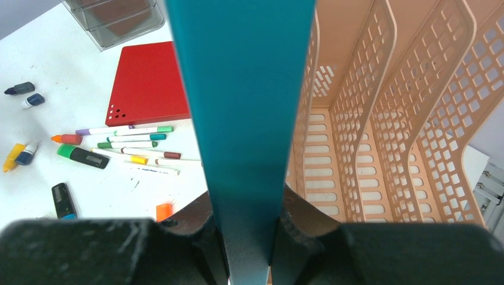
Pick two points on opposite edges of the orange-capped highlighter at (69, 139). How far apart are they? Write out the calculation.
Actual size ≈ 6.3 cm
Edge pixels: (51, 139), (82, 139)
Apparent size = 82 − 51 = 31 px
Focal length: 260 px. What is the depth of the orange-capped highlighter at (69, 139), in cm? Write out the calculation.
Distance from the camera = focal length × actual size ÷ apparent size = 260 × 6.3 ÷ 31 = 52.8 cm
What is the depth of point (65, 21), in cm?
70.4
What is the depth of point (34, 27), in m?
0.700
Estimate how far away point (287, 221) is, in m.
0.078
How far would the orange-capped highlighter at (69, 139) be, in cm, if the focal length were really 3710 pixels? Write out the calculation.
Distance from the camera = focal length × actual size ÷ apparent size = 3710 × 6.3 ÷ 31 = 754.0 cm
